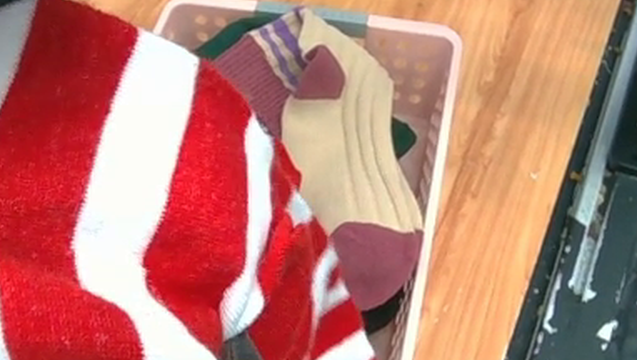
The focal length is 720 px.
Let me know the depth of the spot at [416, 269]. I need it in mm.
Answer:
405 mm
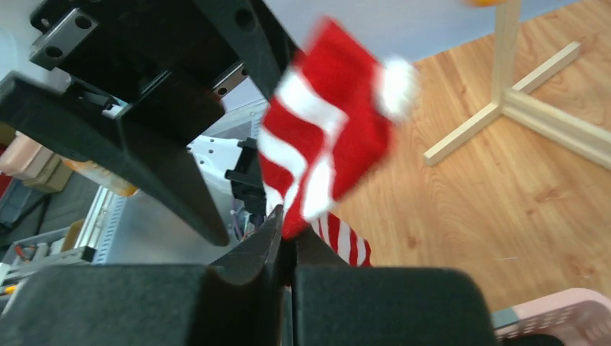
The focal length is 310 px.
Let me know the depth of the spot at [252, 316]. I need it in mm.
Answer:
53 mm
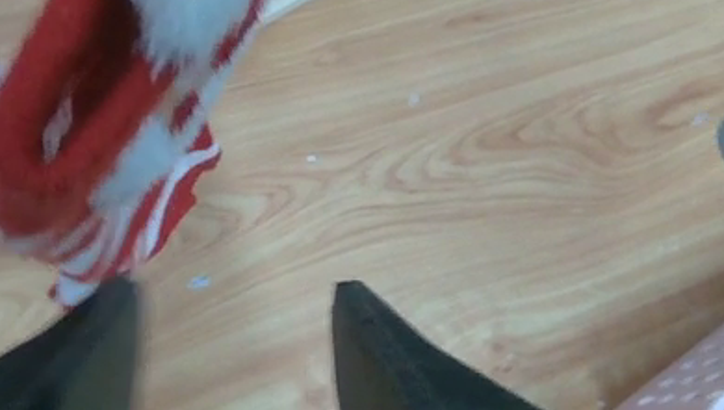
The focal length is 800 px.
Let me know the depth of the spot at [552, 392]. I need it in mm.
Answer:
406 mm
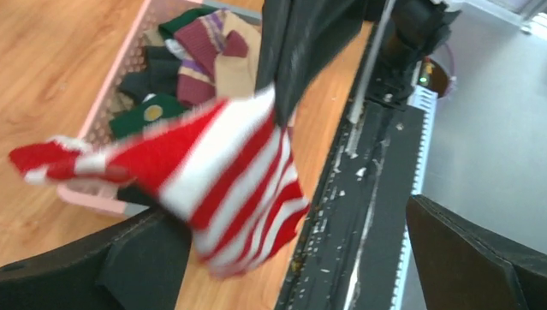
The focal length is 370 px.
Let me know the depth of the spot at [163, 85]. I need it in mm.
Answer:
418 mm
